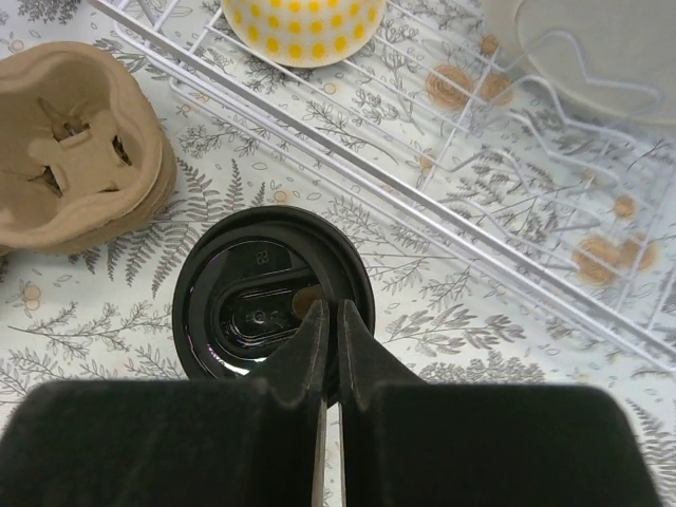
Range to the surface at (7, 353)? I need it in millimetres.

approximately 268 mm

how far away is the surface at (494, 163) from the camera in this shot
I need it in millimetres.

approximately 330 mm

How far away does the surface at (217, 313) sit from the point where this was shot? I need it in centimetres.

approximately 17.4 cm

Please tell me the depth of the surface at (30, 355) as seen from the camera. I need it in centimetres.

approximately 26.9 cm

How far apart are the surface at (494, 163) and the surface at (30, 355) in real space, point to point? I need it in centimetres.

approximately 36.1 cm

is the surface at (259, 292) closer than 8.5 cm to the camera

no

